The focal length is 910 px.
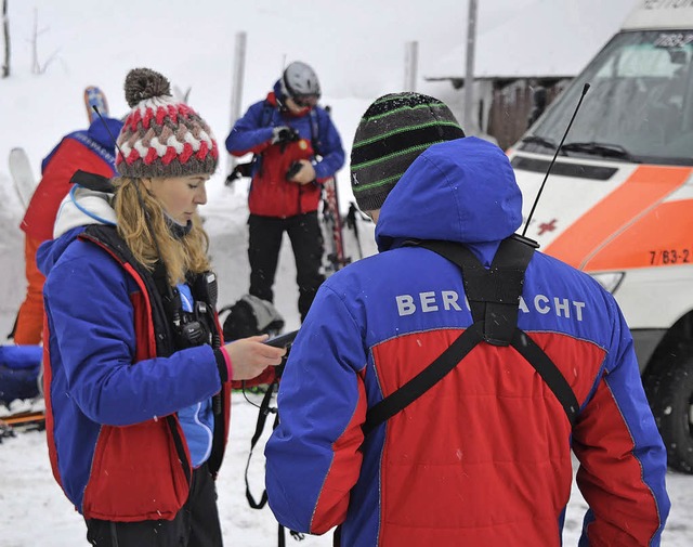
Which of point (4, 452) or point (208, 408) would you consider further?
point (4, 452)

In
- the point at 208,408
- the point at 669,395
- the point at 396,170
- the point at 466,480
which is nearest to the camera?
the point at 466,480

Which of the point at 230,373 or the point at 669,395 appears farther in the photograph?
the point at 669,395

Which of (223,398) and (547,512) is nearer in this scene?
(547,512)

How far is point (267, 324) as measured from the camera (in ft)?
9.87

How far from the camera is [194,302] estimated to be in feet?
8.45

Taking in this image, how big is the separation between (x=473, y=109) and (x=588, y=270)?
904 cm

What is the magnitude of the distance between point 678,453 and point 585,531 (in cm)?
290

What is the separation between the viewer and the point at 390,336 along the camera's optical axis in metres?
1.70

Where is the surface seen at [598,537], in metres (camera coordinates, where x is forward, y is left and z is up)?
(1.90, -0.53, -0.55)

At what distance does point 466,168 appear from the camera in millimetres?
1736

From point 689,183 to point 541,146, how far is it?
1.05 metres

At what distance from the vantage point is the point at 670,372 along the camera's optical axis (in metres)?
4.57

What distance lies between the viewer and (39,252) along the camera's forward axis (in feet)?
8.87

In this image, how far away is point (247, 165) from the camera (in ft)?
22.1

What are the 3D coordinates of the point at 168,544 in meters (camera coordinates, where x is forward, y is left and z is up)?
(2.42, 0.47, -0.72)

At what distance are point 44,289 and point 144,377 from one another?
0.35 metres

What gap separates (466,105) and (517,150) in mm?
3756

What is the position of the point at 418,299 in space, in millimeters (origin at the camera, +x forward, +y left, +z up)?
(1711, -135, -49)

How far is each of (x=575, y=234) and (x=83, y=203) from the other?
2727mm

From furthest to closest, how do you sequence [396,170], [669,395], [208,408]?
[669,395], [208,408], [396,170]

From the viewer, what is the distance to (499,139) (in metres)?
12.6

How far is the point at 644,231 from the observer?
4379mm
